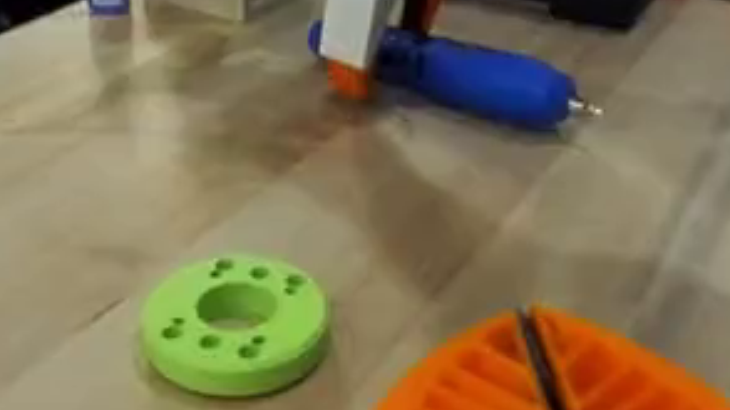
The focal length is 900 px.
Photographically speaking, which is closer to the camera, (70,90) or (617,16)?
(70,90)

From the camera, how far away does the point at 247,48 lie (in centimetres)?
73.8

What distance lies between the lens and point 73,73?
68.6 centimetres

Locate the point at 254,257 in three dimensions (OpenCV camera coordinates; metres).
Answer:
(-0.061, 0.029, 0.495)

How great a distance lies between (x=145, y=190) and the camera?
54.8cm

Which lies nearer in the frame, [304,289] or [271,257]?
[304,289]

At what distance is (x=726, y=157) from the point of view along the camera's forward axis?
622mm

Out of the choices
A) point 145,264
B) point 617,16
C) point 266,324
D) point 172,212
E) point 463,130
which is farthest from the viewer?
point 617,16

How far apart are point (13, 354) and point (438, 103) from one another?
0.364 meters

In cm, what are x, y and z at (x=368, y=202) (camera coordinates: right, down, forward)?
(0.2, -0.1, 55.1)

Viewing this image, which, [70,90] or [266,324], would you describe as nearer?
[266,324]

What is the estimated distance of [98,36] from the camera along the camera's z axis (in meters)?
0.748

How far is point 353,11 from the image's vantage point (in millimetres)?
618

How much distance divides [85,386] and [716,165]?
43.1 cm

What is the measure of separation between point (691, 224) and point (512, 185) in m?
0.108

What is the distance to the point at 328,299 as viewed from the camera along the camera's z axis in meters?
0.466

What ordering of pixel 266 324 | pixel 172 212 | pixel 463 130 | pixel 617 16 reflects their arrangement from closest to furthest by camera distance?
pixel 266 324 → pixel 172 212 → pixel 463 130 → pixel 617 16

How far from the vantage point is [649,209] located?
0.560 m

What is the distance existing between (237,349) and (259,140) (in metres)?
0.239

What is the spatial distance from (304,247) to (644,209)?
211mm

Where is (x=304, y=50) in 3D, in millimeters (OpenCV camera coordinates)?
(-50, -123, 743)

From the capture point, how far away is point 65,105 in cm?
63.8

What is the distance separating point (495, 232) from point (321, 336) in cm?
15.4
